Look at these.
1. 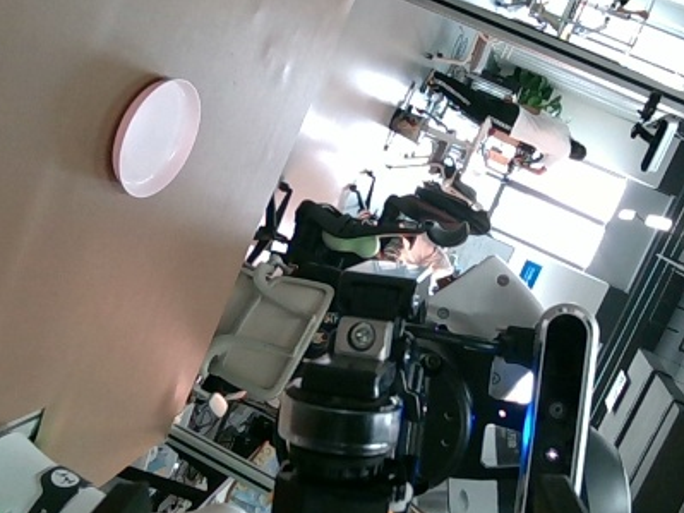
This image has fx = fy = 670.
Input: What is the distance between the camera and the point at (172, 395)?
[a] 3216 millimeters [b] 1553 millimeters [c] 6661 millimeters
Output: [b] 1553 millimeters
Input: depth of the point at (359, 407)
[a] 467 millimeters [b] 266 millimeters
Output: [b] 266 millimeters
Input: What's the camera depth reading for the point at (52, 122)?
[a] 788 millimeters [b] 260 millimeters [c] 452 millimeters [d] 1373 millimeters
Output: [a] 788 millimeters
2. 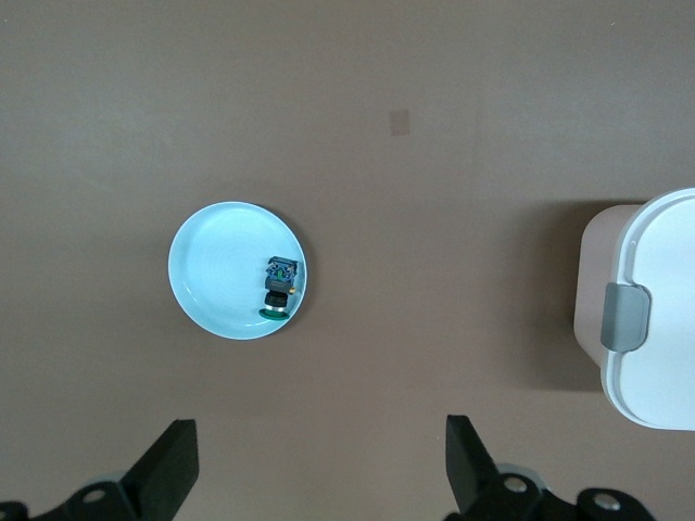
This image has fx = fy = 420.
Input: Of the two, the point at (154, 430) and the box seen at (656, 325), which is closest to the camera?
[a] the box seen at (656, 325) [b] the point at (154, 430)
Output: [a] the box seen at (656, 325)
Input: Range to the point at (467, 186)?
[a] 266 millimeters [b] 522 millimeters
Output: [b] 522 millimeters
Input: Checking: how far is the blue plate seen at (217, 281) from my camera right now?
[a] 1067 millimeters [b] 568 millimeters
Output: [b] 568 millimeters
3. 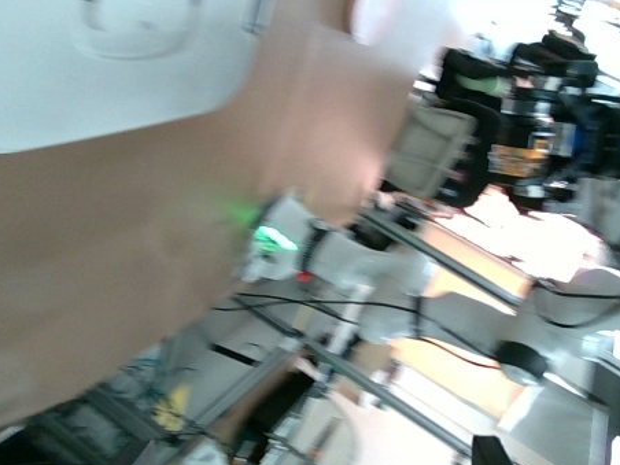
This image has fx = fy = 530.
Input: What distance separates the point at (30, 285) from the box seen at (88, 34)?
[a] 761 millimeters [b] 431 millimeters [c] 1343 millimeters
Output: [b] 431 millimeters
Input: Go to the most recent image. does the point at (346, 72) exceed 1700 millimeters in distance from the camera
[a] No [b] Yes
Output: [a] No
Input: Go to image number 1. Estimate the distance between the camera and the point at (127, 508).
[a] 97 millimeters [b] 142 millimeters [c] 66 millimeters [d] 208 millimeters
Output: [b] 142 millimeters
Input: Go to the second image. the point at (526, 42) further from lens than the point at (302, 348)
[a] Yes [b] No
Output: [b] No
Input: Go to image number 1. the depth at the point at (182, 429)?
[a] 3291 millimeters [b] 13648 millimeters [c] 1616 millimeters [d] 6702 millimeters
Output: [c] 1616 millimeters
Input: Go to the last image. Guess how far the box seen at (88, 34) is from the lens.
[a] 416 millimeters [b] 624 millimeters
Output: [a] 416 millimeters
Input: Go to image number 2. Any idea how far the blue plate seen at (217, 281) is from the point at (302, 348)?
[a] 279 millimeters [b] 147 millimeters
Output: [b] 147 millimeters
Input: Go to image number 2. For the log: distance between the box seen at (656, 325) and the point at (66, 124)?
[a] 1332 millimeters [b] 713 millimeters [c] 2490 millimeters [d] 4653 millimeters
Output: [b] 713 millimeters
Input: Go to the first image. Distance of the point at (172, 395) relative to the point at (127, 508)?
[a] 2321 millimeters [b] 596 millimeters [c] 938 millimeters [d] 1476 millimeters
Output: [d] 1476 millimeters
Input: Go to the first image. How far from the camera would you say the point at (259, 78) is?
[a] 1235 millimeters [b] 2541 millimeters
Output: [a] 1235 millimeters
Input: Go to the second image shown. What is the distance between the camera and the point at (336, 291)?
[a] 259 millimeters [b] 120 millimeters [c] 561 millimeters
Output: [c] 561 millimeters
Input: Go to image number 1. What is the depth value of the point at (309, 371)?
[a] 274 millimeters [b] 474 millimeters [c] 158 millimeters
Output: [a] 274 millimeters
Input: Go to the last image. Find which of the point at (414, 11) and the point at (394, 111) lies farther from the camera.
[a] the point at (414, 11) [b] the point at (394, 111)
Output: [b] the point at (394, 111)
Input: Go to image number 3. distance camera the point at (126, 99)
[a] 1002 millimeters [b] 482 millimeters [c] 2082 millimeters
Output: [b] 482 millimeters
